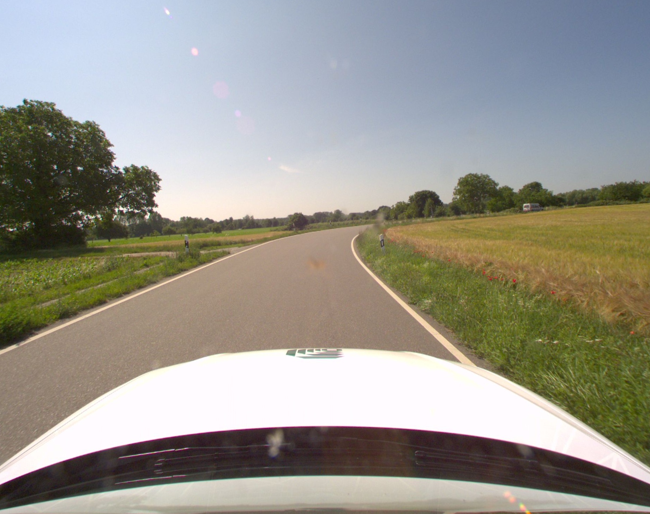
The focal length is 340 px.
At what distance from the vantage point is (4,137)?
25564mm

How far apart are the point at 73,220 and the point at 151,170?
28.7 feet

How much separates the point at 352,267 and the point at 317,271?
4.80 feet

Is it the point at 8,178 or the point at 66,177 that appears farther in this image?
the point at 66,177

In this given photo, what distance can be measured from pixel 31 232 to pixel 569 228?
46.8m

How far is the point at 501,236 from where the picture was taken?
20518 millimetres

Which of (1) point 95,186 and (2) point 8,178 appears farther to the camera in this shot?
(1) point 95,186

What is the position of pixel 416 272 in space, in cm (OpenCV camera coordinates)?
(207, 33, 796)

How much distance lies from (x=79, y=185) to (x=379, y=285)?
33.2 metres

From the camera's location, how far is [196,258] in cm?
1243

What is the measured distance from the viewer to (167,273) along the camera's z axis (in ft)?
32.2

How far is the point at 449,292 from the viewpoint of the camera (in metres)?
5.83

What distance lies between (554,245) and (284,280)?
12.5 m

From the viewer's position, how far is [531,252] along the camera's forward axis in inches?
458

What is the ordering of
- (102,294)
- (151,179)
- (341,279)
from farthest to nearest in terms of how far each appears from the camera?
1. (151,179)
2. (341,279)
3. (102,294)

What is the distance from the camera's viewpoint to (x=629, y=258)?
9768mm

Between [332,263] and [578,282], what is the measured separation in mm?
7739

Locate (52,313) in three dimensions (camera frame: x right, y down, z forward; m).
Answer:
(-4.48, 0.91, 5.55)

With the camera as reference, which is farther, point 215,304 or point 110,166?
point 110,166

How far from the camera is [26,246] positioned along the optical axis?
3337 centimetres

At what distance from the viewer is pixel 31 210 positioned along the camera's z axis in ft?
92.8

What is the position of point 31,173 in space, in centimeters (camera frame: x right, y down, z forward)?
(-2522, -701, 2767)

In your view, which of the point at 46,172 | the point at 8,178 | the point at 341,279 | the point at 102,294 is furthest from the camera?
the point at 46,172
